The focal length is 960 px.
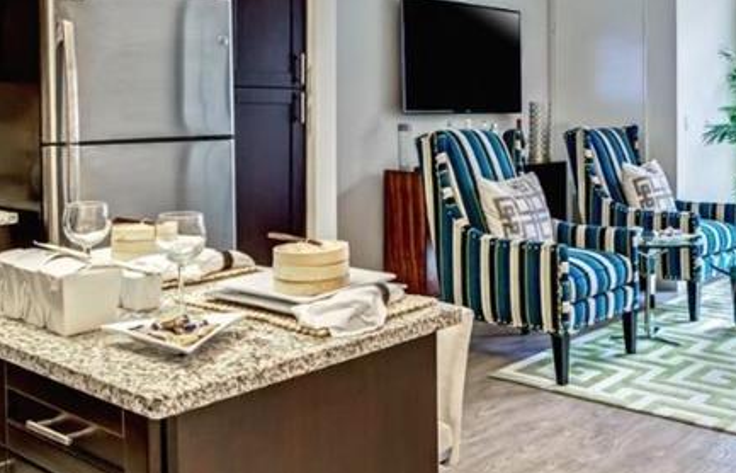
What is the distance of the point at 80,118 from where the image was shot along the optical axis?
325 cm

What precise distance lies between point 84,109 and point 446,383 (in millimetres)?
1785

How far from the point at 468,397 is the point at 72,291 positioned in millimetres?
2767

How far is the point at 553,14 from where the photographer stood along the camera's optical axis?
7.06 meters

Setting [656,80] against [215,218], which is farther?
[656,80]

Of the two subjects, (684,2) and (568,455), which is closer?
(568,455)

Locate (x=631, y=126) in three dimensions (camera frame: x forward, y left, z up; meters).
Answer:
(6.49, -1.83, 0.76)

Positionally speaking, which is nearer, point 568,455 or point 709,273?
point 568,455

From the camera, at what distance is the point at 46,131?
10.5 ft

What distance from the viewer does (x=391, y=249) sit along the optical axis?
583 cm

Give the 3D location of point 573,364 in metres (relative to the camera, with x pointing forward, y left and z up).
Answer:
(4.63, -1.01, -0.62)

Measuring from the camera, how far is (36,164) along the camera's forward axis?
324cm

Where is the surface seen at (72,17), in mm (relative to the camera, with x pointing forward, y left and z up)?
(3204, 971, 724)

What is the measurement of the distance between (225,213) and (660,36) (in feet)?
13.0

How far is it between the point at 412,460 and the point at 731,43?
640 cm

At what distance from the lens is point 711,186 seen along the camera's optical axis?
699 cm

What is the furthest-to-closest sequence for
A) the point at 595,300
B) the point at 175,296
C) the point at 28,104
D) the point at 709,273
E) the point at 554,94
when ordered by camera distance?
the point at 554,94
the point at 709,273
the point at 595,300
the point at 28,104
the point at 175,296

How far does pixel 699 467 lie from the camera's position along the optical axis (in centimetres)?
333

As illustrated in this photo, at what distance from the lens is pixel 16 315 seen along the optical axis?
182cm

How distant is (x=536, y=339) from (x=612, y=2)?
279 cm

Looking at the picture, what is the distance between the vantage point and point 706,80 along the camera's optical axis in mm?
6851

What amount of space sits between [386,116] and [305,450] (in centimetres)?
440

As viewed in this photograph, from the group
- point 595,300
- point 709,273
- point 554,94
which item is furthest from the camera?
point 554,94
